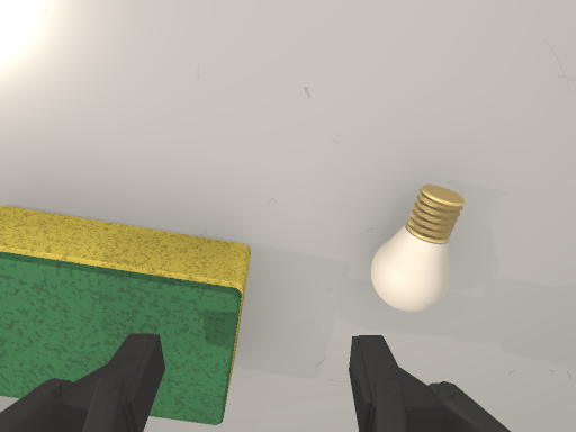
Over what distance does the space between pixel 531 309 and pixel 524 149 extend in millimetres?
82

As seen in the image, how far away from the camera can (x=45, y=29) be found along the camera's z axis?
0.468 ft

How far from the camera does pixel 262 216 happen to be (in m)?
0.173

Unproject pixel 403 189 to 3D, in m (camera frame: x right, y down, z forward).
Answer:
(0.047, -0.011, 0.166)

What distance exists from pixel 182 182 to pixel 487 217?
0.129m

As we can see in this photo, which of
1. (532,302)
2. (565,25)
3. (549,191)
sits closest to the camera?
(565,25)

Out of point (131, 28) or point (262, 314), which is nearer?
point (131, 28)

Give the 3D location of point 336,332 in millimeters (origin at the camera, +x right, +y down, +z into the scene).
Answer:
(24, 58, 201)

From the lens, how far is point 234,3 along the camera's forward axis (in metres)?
0.137

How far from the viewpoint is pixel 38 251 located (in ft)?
0.486

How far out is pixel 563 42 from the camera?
5.51 inches

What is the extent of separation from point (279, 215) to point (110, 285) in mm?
71

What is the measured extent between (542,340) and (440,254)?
0.097m

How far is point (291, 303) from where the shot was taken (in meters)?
0.193

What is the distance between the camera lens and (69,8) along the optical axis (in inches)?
5.49

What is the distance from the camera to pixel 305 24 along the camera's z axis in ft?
0.458

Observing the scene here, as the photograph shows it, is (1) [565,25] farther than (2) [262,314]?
No
